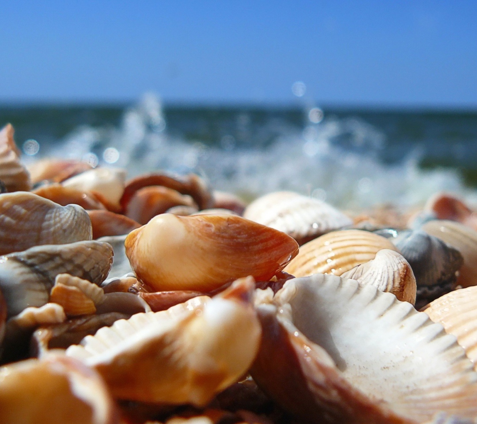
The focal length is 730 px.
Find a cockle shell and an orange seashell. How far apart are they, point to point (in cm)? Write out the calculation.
Cockle shell: pixel (178, 350), depth: about 8.9 cm
Orange seashell: pixel (206, 251), depth: about 11.4 cm
Difference across the image: about 1.1 cm
Depth difference = 11.4 - 8.9 = 2.5 cm
Total distance = sqrt(difference across the image^2 + depth difference^2) = sqrt(1.1^2 + 2.5^2) = 2.7 cm
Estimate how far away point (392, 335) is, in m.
0.107
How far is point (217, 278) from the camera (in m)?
0.115
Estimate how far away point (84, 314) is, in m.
0.107
